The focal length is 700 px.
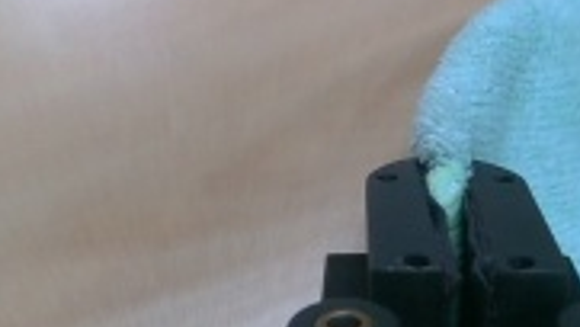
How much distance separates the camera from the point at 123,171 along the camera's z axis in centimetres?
15.1

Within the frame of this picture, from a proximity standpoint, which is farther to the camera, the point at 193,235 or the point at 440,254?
the point at 193,235

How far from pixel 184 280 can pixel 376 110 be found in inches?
2.41

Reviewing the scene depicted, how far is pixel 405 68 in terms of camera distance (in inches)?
6.87

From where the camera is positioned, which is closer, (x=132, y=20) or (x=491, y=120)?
(x=491, y=120)

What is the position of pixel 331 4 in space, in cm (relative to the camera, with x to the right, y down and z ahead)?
(1.2, -4.1, 18.7)

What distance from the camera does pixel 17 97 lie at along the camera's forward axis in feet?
0.529

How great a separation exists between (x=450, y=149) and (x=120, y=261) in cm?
6.7

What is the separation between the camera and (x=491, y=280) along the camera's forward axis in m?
0.078

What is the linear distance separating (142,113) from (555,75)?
0.312ft

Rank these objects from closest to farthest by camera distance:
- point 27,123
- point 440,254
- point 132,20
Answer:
point 440,254 < point 27,123 < point 132,20

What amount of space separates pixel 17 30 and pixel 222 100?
0.050m

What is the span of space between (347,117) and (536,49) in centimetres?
4.7

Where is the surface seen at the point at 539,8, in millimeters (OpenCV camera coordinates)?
(61, -38, 166)

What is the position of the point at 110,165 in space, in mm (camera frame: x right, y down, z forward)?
(-36, 1, 152)

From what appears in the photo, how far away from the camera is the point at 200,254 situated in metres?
0.141

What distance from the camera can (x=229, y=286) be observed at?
137 mm

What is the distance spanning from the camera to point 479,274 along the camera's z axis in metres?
0.082

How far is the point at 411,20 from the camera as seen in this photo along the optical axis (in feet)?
0.608

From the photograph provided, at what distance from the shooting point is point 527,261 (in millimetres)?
80

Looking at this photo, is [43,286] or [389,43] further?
[389,43]

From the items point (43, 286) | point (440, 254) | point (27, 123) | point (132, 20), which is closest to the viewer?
point (440, 254)
